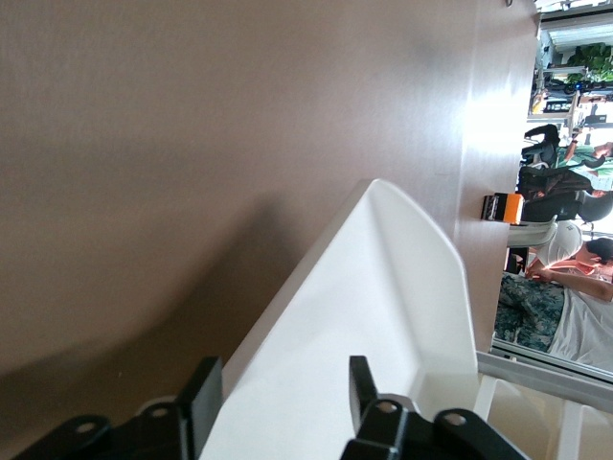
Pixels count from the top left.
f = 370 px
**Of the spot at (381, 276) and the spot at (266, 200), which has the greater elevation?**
spot at (381, 276)

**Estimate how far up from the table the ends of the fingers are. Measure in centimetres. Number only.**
9.7

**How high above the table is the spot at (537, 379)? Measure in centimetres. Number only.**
18.6

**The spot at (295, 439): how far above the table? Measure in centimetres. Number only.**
6.6

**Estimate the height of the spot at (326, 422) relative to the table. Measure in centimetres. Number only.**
6.9

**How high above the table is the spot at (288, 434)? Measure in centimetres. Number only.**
6.4

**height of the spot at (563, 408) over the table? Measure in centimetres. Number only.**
21.0

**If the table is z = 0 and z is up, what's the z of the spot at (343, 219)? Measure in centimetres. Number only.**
7.4

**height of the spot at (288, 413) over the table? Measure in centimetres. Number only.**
6.3

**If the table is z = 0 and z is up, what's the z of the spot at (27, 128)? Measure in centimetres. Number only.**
0.0

